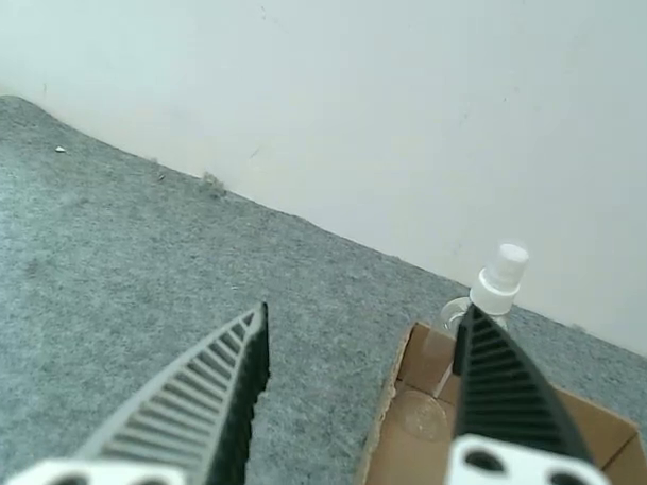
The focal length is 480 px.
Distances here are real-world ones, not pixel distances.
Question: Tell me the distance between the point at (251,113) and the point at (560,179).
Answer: 29.7 cm

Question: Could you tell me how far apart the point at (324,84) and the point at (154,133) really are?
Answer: 19.3 cm

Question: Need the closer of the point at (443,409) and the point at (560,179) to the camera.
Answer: the point at (443,409)

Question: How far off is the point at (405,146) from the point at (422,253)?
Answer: 11.6 cm

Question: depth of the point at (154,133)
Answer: 50.8 cm

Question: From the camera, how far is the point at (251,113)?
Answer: 47.3 cm

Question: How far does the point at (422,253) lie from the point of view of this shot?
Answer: 50.3 cm

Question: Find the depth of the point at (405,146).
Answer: 45.4 cm

